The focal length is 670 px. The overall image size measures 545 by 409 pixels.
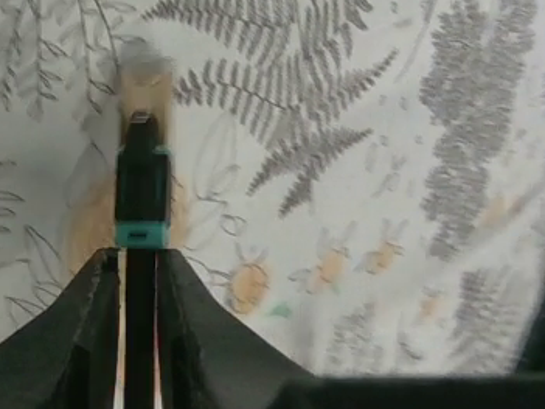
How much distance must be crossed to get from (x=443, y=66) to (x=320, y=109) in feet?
0.242

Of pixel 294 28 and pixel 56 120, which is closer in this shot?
pixel 56 120

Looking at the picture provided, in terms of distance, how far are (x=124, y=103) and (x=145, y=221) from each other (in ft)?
0.114

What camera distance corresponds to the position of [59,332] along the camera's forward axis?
0.305 ft

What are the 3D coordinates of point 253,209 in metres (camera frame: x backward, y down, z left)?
(-0.207, 0.001, 0.006)

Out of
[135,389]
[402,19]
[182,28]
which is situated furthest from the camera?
[402,19]

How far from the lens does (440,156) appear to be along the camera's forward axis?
28.8 centimetres

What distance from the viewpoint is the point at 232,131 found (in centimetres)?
18.9

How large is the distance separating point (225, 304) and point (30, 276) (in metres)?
0.074

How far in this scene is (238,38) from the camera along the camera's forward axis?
7.09 inches

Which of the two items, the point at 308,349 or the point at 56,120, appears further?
the point at 308,349

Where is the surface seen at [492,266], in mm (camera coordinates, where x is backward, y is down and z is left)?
(-369, 31, -109)

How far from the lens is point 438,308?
0.334 m

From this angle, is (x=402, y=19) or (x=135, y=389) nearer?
(x=135, y=389)

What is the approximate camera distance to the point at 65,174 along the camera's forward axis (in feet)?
0.492

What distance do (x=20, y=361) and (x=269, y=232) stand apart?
13.8 centimetres

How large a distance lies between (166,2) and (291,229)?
0.093 meters

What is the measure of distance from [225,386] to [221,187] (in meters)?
0.119

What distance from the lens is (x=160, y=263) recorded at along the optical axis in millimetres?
135

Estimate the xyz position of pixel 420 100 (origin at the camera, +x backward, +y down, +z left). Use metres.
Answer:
(-0.262, -0.039, -0.053)

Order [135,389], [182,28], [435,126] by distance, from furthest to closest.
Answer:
[435,126] → [182,28] → [135,389]

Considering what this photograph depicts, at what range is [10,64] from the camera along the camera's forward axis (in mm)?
131

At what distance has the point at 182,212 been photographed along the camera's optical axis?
0.183m
